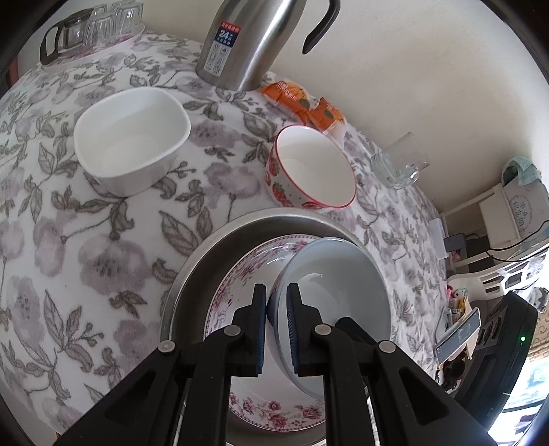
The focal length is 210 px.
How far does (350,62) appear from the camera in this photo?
0.32 metres

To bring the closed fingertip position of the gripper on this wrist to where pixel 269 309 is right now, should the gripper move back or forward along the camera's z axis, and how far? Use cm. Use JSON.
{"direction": "back", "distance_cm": 2.2}

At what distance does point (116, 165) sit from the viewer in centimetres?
17.2

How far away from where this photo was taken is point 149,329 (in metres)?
0.15

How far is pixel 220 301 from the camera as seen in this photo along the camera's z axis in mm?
141

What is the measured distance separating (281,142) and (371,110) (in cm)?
35.1

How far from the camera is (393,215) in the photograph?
0.37 meters

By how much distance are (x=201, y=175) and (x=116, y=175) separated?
0.354 ft

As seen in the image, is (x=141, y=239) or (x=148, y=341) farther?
(x=141, y=239)

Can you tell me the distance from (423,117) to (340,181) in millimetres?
382

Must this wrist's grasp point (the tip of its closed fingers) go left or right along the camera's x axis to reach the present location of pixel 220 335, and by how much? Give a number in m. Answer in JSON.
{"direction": "left", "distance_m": 0.021}

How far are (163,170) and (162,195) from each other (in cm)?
2.8

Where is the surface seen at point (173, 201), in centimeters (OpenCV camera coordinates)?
(-10.1, -3.5, 19.5)

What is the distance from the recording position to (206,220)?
206 millimetres

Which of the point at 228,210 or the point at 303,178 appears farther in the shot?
the point at 303,178

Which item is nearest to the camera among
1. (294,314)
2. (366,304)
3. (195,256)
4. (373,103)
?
(294,314)

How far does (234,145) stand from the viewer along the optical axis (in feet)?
0.81

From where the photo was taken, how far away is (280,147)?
0.25m

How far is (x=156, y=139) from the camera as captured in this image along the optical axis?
0.20 m

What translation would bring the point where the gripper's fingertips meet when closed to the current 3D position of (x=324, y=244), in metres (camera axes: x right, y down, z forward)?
(0.035, -0.029, 0.010)

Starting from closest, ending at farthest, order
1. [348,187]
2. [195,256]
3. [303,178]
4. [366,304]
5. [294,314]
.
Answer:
[294,314] → [195,256] → [366,304] → [348,187] → [303,178]

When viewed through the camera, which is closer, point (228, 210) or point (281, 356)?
point (281, 356)

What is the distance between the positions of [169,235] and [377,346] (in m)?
0.19

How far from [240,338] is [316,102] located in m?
0.39

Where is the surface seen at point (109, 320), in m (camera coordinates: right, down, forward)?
(-0.144, 0.074, 0.133)

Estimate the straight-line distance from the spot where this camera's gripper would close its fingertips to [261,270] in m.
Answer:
0.05

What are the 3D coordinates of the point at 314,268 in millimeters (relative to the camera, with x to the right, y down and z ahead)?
(30, 23, 148)
